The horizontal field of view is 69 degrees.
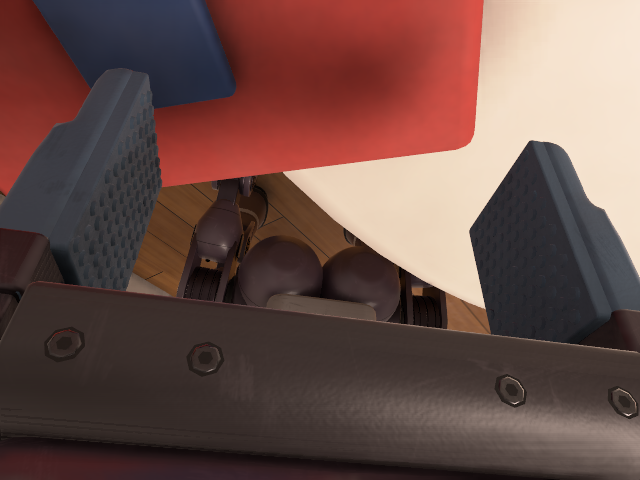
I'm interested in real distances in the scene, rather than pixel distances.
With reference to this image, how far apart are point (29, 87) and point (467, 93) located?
16.2cm

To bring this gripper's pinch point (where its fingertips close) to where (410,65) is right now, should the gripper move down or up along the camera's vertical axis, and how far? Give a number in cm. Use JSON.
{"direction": "up", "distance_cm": 3.9}

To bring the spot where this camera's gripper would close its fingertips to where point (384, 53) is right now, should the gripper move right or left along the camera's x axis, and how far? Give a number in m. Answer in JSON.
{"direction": "right", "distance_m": 0.018}

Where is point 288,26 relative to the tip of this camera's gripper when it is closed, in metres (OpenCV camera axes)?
(-0.014, -0.049, 0.024)

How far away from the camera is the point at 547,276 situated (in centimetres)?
10.5

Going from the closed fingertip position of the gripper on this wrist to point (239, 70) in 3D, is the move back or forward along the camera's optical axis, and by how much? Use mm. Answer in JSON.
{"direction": "forward", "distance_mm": 37}

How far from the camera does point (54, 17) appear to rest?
142 millimetres

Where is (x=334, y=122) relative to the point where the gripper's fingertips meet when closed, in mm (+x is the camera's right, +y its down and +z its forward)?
(2, -25, 53)

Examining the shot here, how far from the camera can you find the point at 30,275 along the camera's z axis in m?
0.072

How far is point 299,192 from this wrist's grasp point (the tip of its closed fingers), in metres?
1.246

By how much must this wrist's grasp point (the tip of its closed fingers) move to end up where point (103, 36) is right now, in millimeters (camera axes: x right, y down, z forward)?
(-71, -42, 17)

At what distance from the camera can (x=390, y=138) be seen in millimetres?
188

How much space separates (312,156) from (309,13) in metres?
0.060

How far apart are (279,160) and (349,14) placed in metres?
0.068

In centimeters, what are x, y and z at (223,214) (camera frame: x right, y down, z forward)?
(-17.8, -4.7, 86.5)

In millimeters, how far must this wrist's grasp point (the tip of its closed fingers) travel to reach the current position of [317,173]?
157

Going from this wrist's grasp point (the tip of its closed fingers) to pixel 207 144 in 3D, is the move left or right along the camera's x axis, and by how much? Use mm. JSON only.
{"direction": "left", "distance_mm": 50}

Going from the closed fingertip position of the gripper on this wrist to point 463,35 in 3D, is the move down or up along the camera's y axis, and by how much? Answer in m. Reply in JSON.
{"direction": "up", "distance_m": 0.046}

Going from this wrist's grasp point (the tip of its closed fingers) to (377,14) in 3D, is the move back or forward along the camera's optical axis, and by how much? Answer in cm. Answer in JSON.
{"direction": "forward", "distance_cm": 2.0}

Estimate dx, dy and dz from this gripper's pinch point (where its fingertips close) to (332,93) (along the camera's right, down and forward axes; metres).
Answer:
(0.001, -0.033, 0.043)
